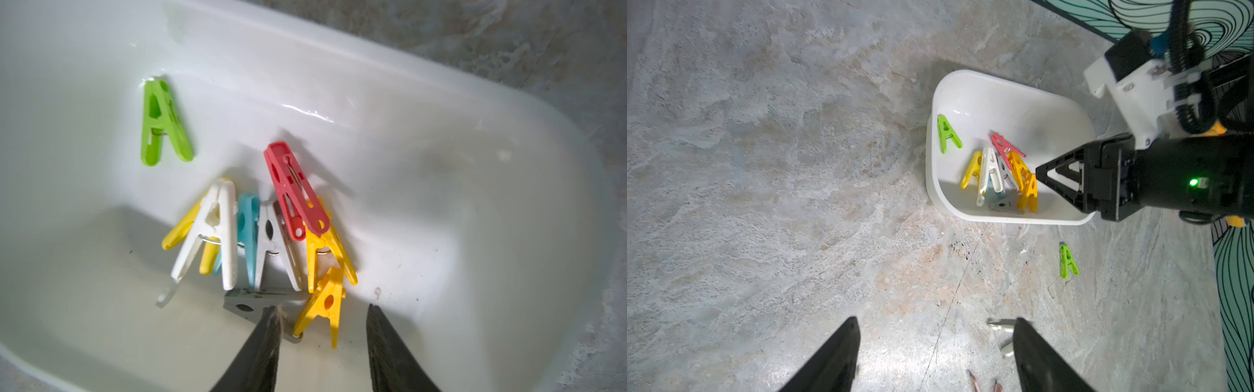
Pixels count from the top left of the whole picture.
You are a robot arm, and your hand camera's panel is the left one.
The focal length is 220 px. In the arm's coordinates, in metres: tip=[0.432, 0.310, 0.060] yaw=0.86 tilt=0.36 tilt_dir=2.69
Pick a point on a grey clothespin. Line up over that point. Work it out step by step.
Grey clothespin: pixel (247, 300)
Where the gripper would land: (326, 272)
Gap right in the picture: about -0.051 m
Gap up in the picture: about -0.020 m
Picture right, in the arm's axes = (cos(yaw), sin(yaw)) = (cos(0.86), sin(0.86)) = (0.652, 0.758)
Picture up, in the arm's axes = (-sin(yaw), cos(yaw)) = (-0.758, 0.652)
Move = gap right * picture right + gap up * picture up = -0.051 * (0.652, 0.758) + (-0.020) * (-0.758, 0.652) = (-0.018, -0.052) m
Target = tip + move = (0.432, 0.310) + (-0.018, -0.052) = (0.414, 0.258) m
Distance to move = sqrt((-0.018)^2 + (-0.052)^2) = 0.055 m
Lined up already (within 0.02 m)? 0.055 >= 0.02, so no
